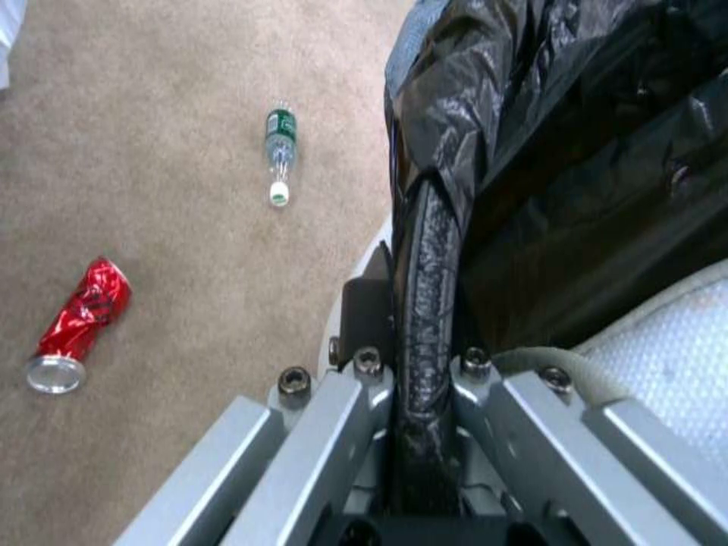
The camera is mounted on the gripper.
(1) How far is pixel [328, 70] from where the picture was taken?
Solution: 0.962 m
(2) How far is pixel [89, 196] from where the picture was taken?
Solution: 0.534 m
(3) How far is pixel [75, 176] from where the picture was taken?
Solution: 0.538 m
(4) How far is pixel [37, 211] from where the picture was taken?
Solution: 0.496 m
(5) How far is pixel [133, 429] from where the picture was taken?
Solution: 0.440 m
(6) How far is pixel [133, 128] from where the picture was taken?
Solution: 0.616 m
